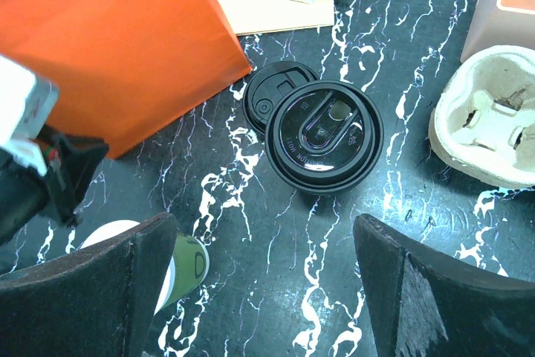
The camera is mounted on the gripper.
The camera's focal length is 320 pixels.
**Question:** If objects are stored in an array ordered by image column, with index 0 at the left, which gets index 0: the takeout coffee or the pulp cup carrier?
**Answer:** The takeout coffee.

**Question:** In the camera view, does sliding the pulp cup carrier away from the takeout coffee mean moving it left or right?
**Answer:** Right.

